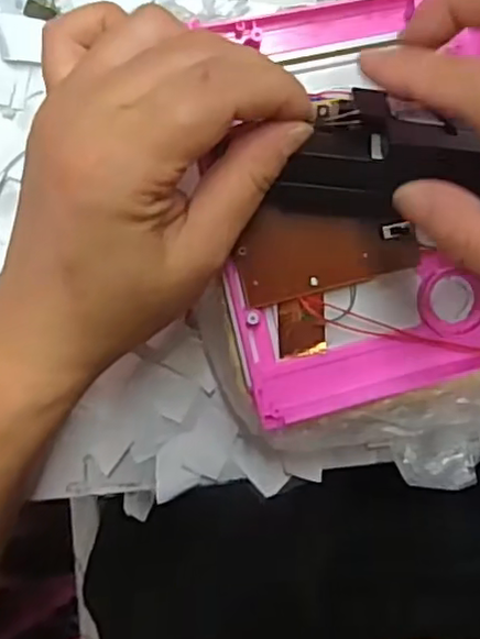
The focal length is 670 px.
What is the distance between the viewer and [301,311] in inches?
11.26

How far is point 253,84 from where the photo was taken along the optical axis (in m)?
0.19

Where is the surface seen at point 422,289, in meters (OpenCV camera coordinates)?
(0.081, -0.014, 0.290)

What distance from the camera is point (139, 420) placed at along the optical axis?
0.34 meters

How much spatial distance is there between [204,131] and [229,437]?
0.18m

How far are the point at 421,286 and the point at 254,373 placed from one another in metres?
0.08

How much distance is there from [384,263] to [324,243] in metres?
0.03

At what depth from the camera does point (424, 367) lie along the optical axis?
0.951 ft

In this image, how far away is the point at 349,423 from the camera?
0.958ft

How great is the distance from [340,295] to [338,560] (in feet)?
0.46

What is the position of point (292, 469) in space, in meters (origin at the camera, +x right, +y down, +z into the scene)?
(0.027, 0.068, 0.335)

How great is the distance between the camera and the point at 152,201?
200 millimetres

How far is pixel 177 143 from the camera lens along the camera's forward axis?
190mm

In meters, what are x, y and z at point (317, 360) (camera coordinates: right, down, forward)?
(0.034, 0.015, 0.291)

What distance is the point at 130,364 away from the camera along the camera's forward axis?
332 millimetres

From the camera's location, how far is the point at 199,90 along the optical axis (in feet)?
0.61
